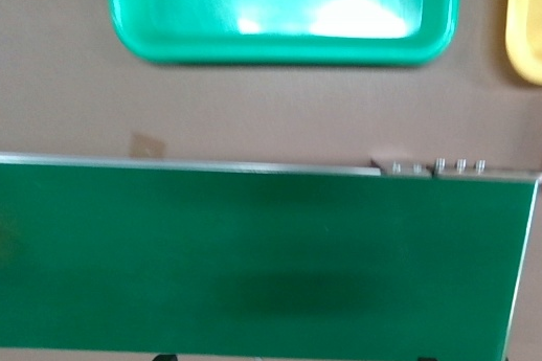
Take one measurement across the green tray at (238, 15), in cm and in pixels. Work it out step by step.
True span ≈ 25.2 cm
Opposite edges: (111, 16), (456, 16)
Apparent span = 456 − 111 = 345 px
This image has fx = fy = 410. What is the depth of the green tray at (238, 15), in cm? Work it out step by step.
Depth = focal length × true span ÷ apparent span = 410 × 25.2 ÷ 345 = 29.9 cm
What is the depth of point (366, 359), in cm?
31.8
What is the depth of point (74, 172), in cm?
27.5
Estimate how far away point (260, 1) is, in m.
0.310
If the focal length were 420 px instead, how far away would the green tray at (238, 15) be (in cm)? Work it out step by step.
Depth = focal length × true span ÷ apparent span = 420 × 25.2 ÷ 345 = 30.7 cm
